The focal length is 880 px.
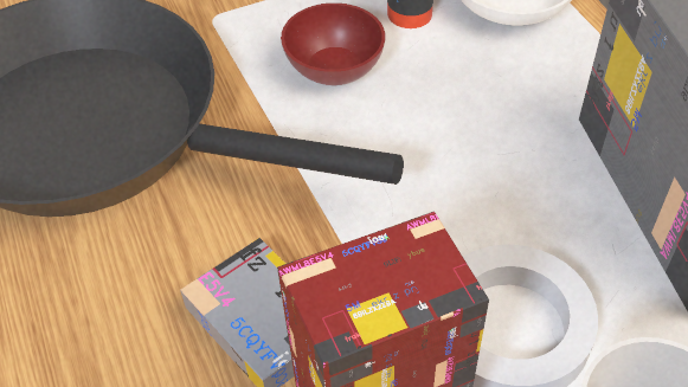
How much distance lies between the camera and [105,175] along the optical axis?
716mm

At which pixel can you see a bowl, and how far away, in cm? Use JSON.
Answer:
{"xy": [333, 43], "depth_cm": 80.8}

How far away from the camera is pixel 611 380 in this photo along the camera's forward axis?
1.713 ft

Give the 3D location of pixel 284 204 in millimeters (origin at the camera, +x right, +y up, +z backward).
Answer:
(-46, -9, -698)

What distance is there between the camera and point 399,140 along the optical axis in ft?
2.421

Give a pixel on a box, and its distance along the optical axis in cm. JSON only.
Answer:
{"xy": [246, 314], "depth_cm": 60.4}

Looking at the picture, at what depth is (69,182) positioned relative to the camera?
71.2 cm

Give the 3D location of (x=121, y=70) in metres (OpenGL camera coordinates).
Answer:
(-0.194, 0.108, -0.794)

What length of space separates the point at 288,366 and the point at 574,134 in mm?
324

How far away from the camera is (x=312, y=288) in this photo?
1.440 ft

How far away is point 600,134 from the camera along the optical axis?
708 millimetres

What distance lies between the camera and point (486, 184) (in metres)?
0.705

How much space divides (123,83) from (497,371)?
41.9 cm

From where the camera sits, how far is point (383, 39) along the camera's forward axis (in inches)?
30.07
